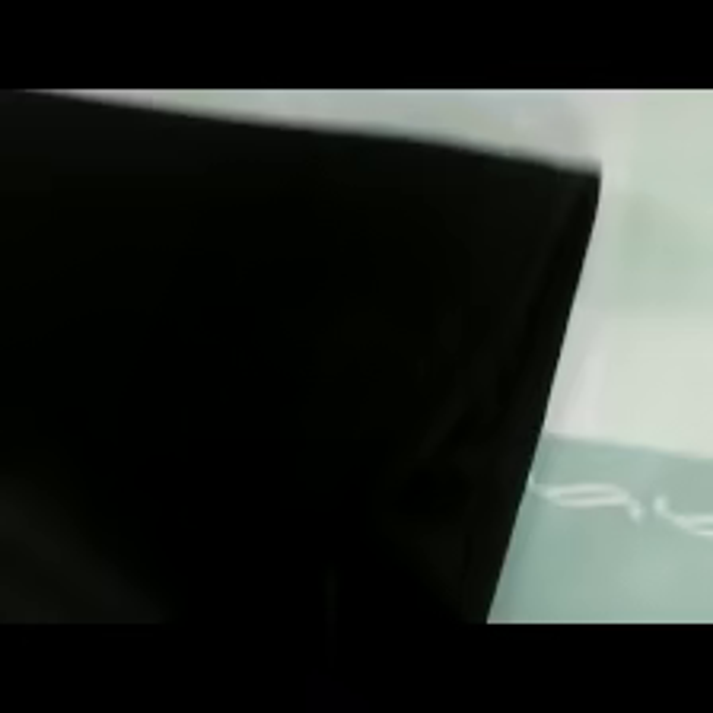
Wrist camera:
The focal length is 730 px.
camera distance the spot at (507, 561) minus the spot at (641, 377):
1.9 in
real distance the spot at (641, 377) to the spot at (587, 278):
1.3 in
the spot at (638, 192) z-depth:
7.4 in
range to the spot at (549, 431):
8.9 in
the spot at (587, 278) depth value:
7.9 in
